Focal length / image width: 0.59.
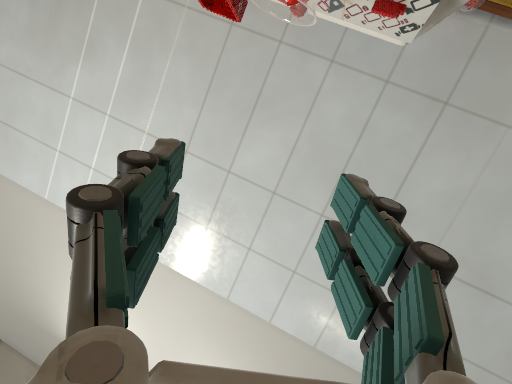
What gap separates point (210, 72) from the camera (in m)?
1.176

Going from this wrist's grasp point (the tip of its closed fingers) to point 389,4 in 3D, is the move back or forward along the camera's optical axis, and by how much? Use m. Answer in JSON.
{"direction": "forward", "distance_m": 0.392}

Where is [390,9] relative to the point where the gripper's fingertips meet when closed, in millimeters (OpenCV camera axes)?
(237, -332, 392)

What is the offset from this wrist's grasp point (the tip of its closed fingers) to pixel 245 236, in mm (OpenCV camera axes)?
(-42, 168, 1080)

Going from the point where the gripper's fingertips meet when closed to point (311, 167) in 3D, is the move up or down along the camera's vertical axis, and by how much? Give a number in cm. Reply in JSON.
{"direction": "up", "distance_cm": 10.0}

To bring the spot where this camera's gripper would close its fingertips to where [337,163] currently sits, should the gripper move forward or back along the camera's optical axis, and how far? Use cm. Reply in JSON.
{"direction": "forward", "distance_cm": 95.4}

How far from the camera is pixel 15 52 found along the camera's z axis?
4.561 feet

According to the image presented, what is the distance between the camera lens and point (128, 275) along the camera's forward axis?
0.106 m

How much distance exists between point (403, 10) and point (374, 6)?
5.0cm

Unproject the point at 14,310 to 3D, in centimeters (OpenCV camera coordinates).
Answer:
(-127.3, 62.5, 161.8)

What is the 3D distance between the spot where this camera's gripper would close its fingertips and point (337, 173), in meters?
1.006

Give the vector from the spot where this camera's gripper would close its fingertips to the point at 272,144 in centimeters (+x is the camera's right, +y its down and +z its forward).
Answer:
(6.2, -18.9, 100.4)

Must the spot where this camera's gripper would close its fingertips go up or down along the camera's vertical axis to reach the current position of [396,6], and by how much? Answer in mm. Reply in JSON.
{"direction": "up", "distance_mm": 335}

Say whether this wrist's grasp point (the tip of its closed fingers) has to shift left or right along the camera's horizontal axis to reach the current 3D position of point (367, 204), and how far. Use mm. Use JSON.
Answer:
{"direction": "right", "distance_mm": 49}

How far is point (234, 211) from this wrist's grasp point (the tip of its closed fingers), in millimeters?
1084

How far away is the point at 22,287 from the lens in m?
1.581

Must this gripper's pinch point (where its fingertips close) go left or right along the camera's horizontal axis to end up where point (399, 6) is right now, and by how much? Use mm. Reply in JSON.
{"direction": "right", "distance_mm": 250}

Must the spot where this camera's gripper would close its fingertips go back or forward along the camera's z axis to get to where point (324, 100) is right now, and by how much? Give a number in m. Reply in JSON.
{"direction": "forward", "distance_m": 0.937}

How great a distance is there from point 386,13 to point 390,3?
17mm

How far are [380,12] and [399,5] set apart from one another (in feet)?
0.102
